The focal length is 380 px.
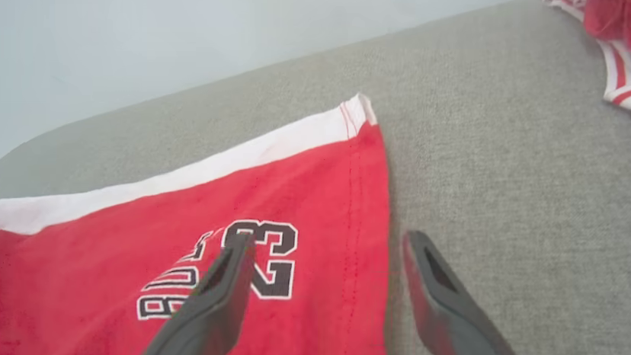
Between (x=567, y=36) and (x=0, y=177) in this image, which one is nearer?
(x=567, y=36)

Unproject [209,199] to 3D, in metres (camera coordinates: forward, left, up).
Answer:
(0.201, 0.056, -0.012)

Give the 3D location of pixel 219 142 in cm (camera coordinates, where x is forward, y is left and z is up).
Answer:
(26.7, 6.6, 2.3)

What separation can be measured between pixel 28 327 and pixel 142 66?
487 mm

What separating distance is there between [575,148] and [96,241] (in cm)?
24.0

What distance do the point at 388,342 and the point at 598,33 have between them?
184 mm

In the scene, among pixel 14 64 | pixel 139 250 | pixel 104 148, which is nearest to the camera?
pixel 139 250

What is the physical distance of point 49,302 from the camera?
0.18m

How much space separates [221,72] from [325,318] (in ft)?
1.63

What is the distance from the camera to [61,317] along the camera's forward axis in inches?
6.81

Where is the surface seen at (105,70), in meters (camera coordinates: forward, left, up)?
(0.607, 0.326, 0.165)

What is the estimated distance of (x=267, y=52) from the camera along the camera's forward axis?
0.52 m

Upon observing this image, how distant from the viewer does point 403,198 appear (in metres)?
0.17

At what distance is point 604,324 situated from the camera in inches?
4.19

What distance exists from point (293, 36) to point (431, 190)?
0.39m

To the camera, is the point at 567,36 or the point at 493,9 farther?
the point at 493,9

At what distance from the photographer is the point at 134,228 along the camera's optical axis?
204 millimetres

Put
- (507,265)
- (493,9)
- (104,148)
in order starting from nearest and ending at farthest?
(507,265)
(493,9)
(104,148)

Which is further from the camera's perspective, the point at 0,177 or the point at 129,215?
the point at 0,177

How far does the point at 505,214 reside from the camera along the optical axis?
14.4 cm

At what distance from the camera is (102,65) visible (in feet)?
1.98

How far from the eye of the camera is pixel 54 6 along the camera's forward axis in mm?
548

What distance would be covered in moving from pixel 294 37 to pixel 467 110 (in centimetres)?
35.0
